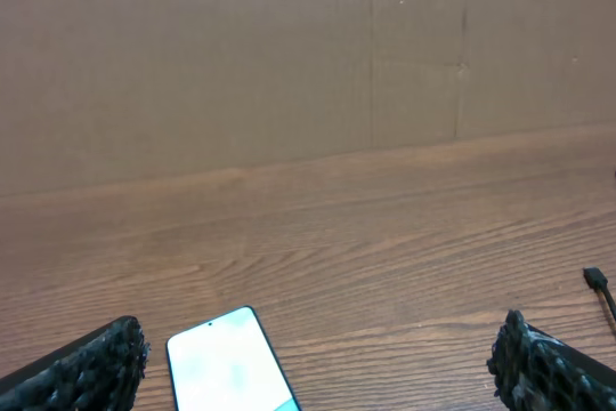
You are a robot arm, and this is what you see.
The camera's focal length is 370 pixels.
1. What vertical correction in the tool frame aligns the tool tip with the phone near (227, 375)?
Nudge it 15.5 centimetres down.
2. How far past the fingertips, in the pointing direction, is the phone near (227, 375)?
Roughly 11.5 centimetres.
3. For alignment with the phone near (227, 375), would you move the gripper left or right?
left
